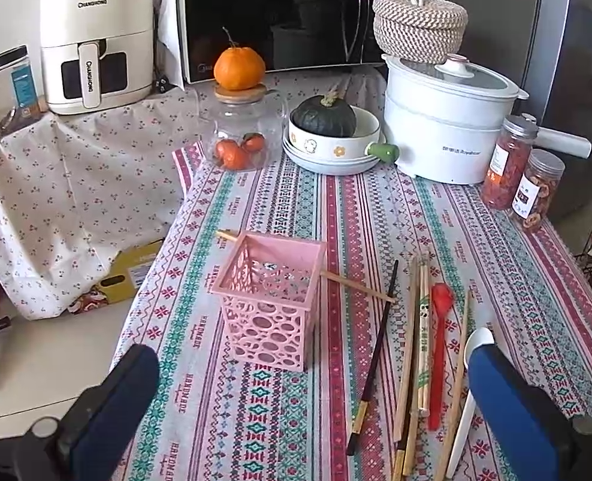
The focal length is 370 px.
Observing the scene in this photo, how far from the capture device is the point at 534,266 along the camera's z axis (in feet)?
1.42

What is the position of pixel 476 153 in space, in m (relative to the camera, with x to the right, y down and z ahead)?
(0.283, -0.139, 0.519)

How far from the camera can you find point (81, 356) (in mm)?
656

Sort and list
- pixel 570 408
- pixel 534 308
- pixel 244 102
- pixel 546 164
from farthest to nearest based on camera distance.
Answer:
pixel 244 102
pixel 546 164
pixel 534 308
pixel 570 408

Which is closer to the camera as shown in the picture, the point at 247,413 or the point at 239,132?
the point at 247,413

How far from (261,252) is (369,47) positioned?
0.60 meters

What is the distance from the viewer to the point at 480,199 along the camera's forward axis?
0.56 metres

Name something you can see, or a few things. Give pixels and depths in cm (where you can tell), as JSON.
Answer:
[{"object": "squash", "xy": [322, 116], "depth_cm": 54.6}, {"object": "white spoon", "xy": [470, 394]}, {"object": "orange", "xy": [239, 69], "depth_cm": 51.5}, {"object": "white electric pot", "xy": [449, 129], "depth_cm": 50.3}, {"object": "pink perforated basket", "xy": [272, 301], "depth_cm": 26.4}, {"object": "black chopstick", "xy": [375, 355], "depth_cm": 33.5}]

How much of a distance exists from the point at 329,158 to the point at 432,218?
0.18 meters

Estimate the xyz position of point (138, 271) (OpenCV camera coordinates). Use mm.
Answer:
(-344, 67, 750)

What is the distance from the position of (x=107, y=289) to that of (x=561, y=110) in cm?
109.4

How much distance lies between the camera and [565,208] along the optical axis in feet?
3.22

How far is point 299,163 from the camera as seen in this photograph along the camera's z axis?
58.7 centimetres

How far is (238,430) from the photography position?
279 millimetres

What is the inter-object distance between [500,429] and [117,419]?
3.91 inches

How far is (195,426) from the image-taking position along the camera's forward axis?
27.9cm

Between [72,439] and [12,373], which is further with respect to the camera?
[12,373]

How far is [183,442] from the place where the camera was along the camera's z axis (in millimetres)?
265
